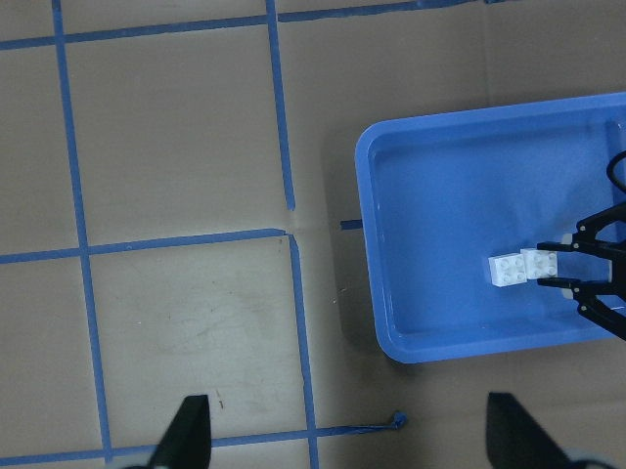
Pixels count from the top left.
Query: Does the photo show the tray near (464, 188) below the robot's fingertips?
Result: No.
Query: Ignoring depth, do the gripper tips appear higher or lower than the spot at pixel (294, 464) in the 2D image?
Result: In the 2D image, the gripper tips appear higher than the spot at pixel (294, 464).
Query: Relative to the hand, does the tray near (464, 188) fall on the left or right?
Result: The tray near (464, 188) lies to the gripper's right.
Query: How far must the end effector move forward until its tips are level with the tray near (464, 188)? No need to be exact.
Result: Looking down the gripper's axis, the fingertips are behind the tray near (464, 188) by 37 centimetres.
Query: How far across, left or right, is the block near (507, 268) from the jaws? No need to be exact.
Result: The lateral move that lines the hand up with the block near (507, 268) is 20 centimetres right.
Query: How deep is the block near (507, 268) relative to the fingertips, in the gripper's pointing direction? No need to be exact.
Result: Projected onto the approach axis, the distance from the fingertips to the block near (507, 268) comes to 35 centimetres.
